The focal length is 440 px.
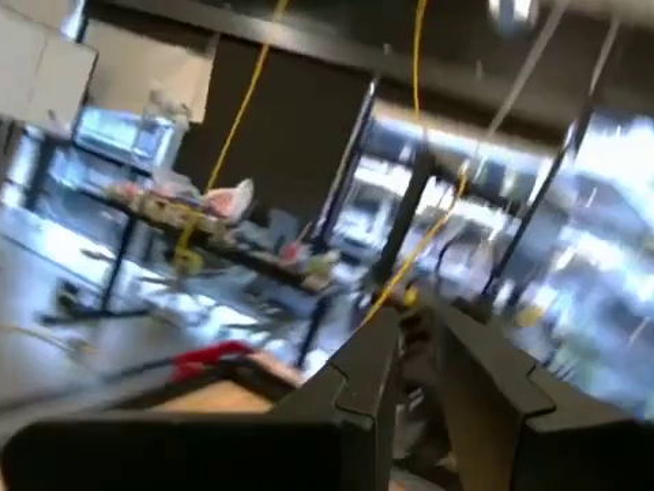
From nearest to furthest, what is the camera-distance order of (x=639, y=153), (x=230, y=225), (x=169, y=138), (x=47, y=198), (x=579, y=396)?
(x=579, y=396) < (x=230, y=225) < (x=639, y=153) < (x=169, y=138) < (x=47, y=198)

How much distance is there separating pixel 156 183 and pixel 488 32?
256.9 centimetres

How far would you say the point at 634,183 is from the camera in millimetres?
3024

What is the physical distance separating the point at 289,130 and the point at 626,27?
101.44 inches

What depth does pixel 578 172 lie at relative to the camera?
3135 mm

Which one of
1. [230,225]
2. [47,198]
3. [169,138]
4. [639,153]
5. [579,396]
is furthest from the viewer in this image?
[47,198]

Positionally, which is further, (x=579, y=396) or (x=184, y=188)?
(x=184, y=188)

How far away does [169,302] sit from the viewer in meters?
3.597

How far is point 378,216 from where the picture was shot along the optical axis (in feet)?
11.369

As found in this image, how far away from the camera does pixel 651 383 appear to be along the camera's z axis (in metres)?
3.002

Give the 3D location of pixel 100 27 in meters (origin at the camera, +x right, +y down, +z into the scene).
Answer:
(-2.078, -2.004, 4.241)

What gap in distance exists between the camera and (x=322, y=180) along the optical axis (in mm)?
3563

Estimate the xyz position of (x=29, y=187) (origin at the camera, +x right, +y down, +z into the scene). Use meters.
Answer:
(-2.856, -0.559, 4.483)

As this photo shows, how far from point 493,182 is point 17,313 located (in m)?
3.151

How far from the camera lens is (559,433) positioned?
46 millimetres

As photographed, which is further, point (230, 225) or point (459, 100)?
point (459, 100)

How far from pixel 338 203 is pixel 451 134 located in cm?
102.7

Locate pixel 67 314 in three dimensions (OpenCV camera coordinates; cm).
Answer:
(-158.3, 42.2, 282.7)

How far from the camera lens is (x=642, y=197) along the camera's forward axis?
3.013 metres

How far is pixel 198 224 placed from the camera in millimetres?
2361

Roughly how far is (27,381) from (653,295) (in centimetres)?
384.2

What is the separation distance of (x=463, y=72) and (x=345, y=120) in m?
0.974

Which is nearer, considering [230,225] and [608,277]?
[230,225]
